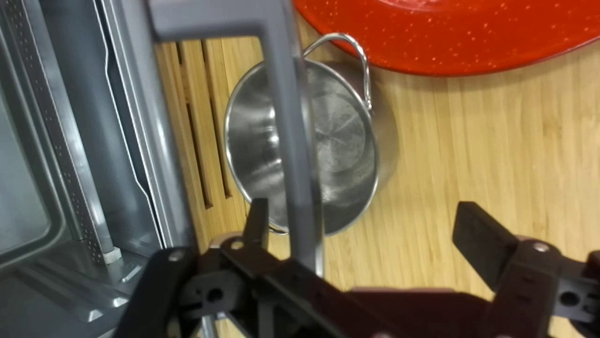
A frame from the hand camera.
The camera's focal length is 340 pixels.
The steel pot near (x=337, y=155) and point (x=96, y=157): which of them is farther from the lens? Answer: That would be point (x=96, y=157).
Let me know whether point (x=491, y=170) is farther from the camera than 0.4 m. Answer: nope
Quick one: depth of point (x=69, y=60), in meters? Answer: 0.298 m.
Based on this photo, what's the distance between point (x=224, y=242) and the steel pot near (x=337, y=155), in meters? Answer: That's roughly 0.145 m.
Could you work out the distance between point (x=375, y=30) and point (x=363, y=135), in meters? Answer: approx 0.068 m
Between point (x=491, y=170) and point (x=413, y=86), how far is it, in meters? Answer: Roughly 0.065 m in a straight line.
